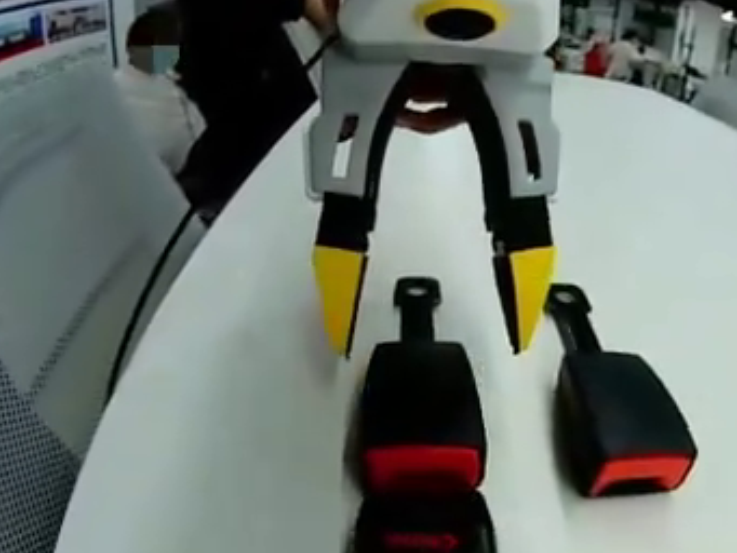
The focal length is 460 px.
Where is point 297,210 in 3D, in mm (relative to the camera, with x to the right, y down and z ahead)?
(-69, -64, 434)

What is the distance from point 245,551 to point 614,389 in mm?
181

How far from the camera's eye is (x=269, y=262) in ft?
1.164

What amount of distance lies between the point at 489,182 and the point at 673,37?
6006 mm

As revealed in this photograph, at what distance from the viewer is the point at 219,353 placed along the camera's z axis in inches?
10.62

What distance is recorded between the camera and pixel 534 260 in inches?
7.67

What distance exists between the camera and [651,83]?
4.140 metres

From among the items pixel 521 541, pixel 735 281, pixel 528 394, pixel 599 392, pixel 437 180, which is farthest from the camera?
pixel 437 180

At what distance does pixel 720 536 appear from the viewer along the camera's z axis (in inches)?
5.39

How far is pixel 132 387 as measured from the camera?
251mm

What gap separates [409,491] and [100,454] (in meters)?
0.174

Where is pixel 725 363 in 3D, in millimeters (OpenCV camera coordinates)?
(231, 46, 229)

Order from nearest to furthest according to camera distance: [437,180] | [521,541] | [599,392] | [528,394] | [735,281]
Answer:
[521,541] → [599,392] → [528,394] → [735,281] → [437,180]

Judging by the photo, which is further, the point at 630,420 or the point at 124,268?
the point at 124,268

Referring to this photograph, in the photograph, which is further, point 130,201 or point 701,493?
point 130,201

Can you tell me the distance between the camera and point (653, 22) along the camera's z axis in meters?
4.202

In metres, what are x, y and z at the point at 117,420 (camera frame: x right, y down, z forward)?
(-0.149, 0.074, 0.229)

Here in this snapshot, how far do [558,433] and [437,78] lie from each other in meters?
0.182

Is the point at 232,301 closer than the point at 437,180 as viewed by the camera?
Yes

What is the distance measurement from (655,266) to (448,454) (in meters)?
0.274

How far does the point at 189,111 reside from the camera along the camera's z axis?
1277 mm

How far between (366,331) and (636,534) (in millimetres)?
187

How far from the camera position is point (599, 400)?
178 mm
